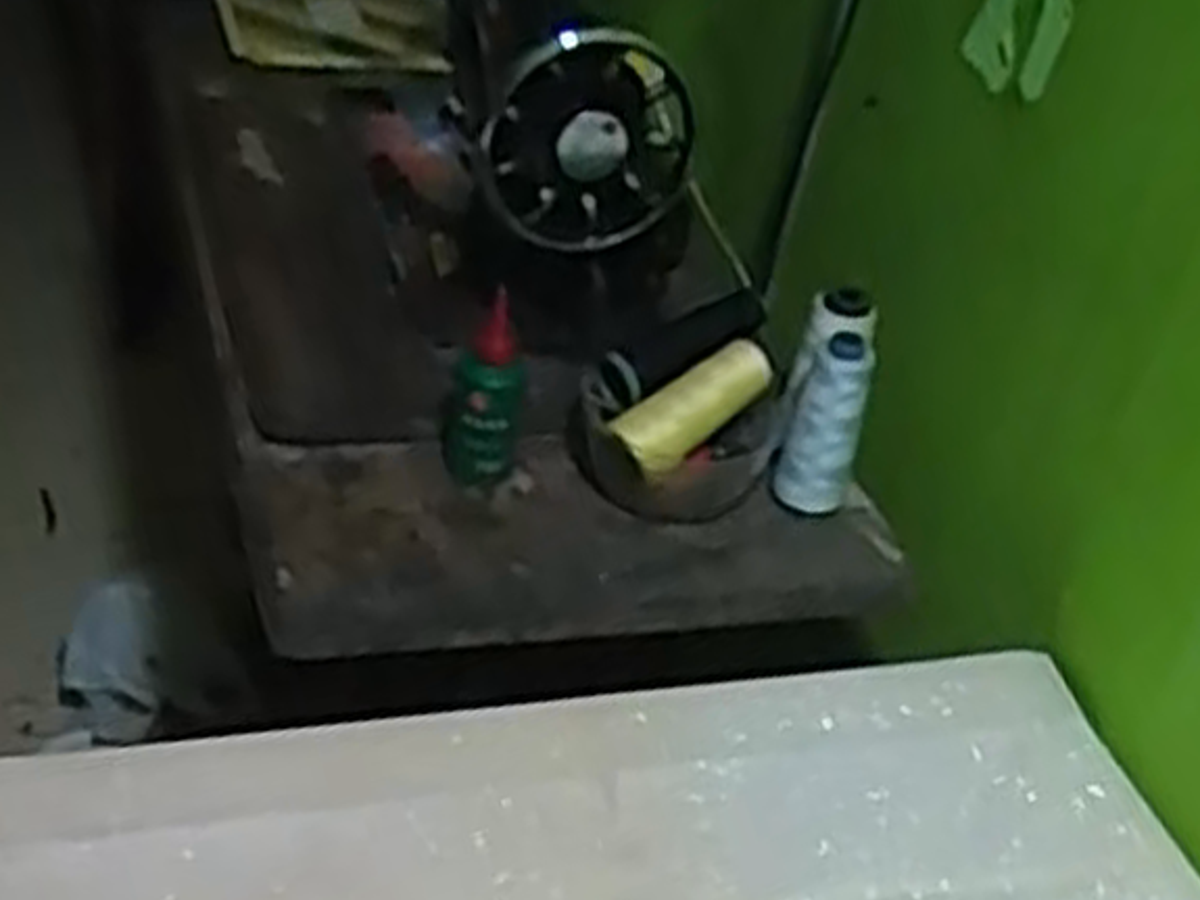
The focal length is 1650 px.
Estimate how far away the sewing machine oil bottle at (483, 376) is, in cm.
95.8
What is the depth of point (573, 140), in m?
0.954
